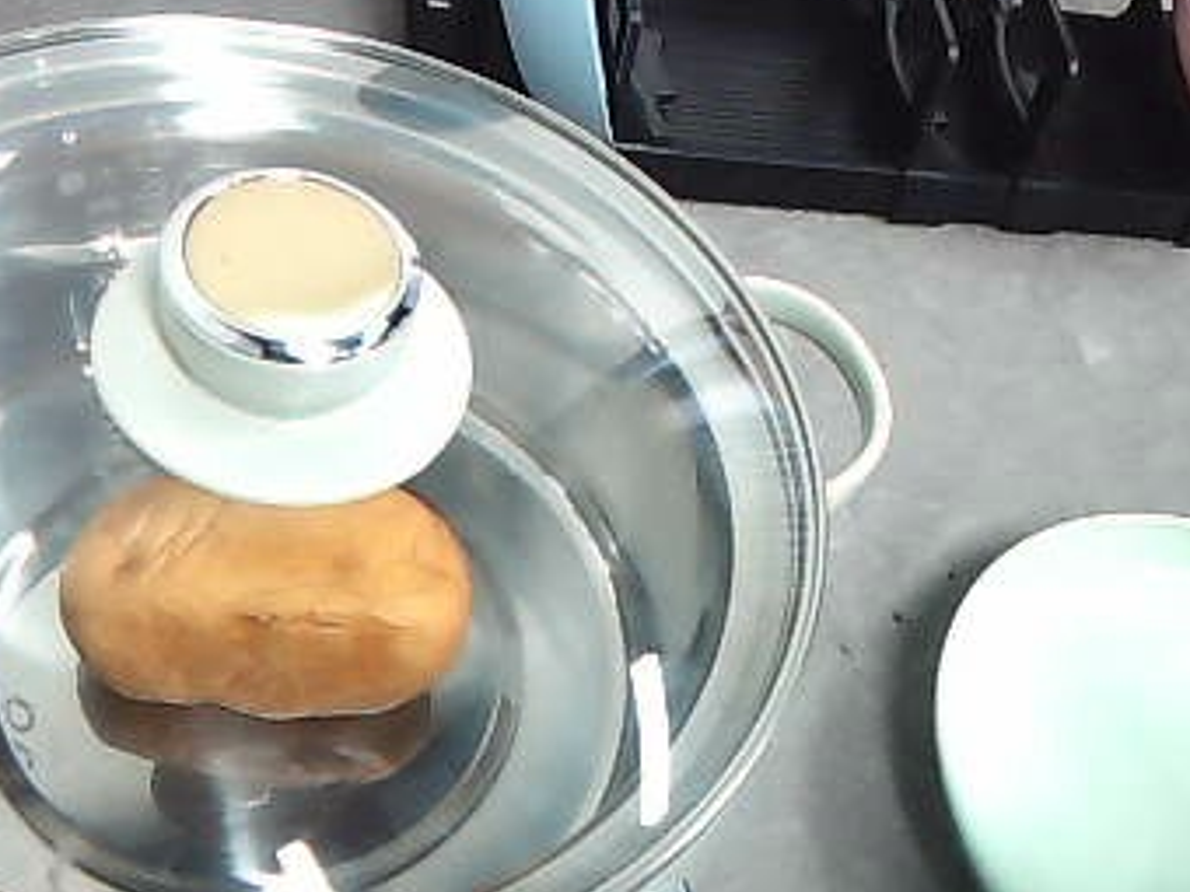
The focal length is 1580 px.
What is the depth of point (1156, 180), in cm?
64.8
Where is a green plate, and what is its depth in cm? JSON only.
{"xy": [1188, 725], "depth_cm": 52.7}
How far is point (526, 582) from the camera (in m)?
0.450
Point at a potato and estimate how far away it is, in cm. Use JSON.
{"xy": [201, 596], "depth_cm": 35.8}
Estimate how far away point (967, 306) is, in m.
0.611
